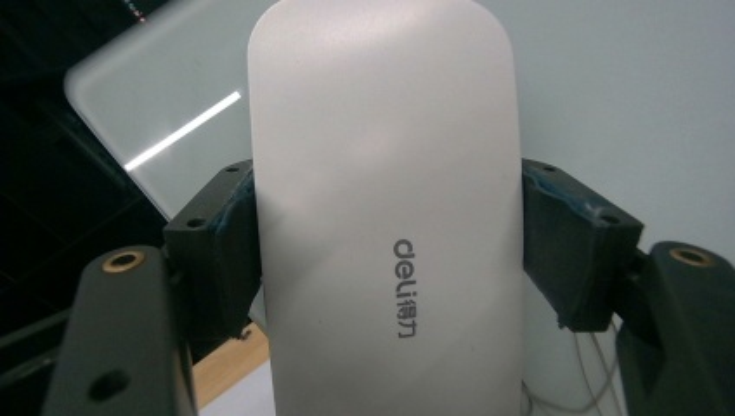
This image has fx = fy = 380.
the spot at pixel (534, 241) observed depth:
9.4 cm
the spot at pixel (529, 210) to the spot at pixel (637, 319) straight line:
3.4 cm
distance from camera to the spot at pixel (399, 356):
9.6 cm
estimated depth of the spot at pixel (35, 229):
92.4 cm
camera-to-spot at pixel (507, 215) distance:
9.7 cm
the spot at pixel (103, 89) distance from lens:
10.1 cm
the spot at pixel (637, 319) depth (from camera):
6.9 cm
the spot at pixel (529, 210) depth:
9.5 cm
